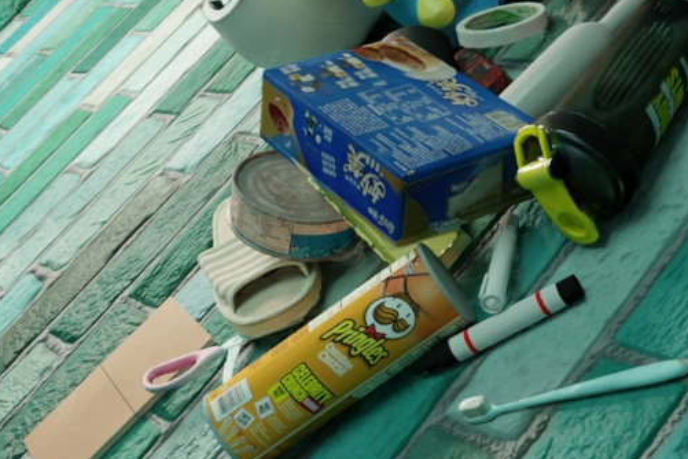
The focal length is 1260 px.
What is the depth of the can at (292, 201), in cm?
118.5
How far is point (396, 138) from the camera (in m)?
1.026
